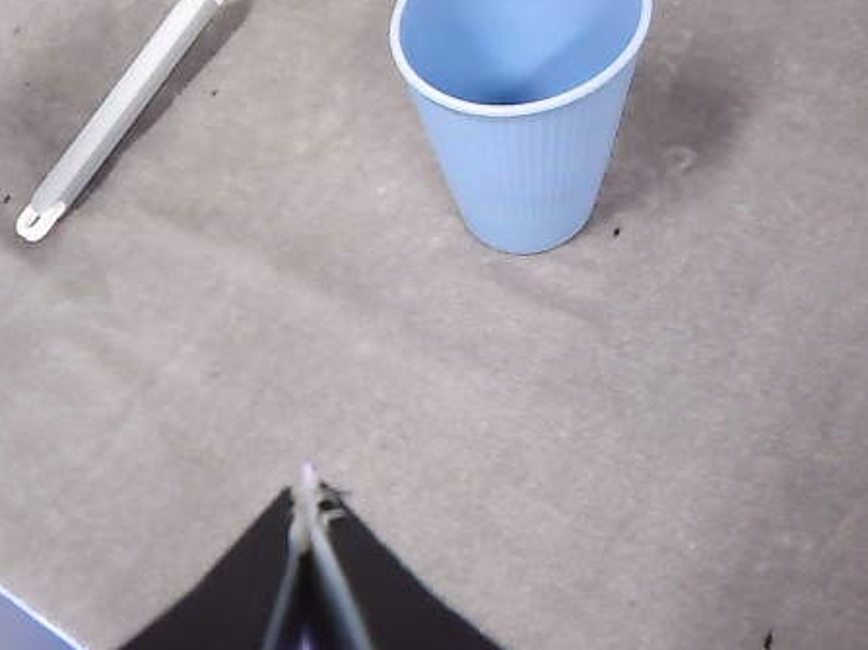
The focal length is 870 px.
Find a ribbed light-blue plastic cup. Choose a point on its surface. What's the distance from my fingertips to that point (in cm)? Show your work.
Where the fingertips would meet: at (307, 509), depth ≈ 13.4 cm
Ribbed light-blue plastic cup: at (519, 28), depth ≈ 32.9 cm
Forward = object depth - fingertip depth = 32.9 - 13.4 = 19.5 cm
Right of the fingertips ≈ 7.9 cm
Down from the fingertips ≈ -14.3 cm
Distance = sqrt(forward^2 + right^2 + down^2) = sqrt(19.5^2 + 7.9^2 + (-14.3)^2) = 25.4 cm
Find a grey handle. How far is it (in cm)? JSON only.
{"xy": [200, 2], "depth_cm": 45.5}
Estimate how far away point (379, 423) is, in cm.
35.1
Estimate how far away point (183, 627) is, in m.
0.088
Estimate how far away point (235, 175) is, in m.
0.422
